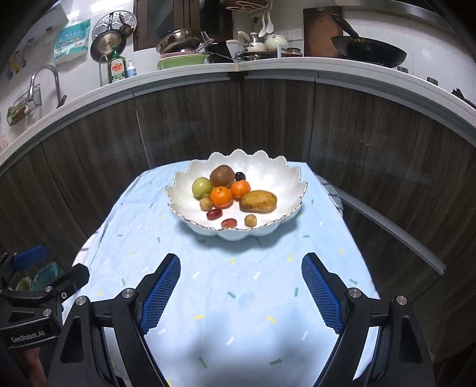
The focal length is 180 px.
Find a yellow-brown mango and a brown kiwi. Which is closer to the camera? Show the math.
Yellow-brown mango: pixel (258, 201), depth ≈ 35.4 cm
Brown kiwi: pixel (222, 176), depth ≈ 41.5 cm
Depths: 35.4 < 41.5
Closer to the camera: yellow-brown mango
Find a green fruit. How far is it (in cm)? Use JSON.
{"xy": [201, 187], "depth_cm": 38.9}
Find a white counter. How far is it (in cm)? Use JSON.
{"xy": [268, 64], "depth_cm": 48.0}
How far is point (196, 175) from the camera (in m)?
0.43
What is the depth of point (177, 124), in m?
0.62
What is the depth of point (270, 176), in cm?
43.7
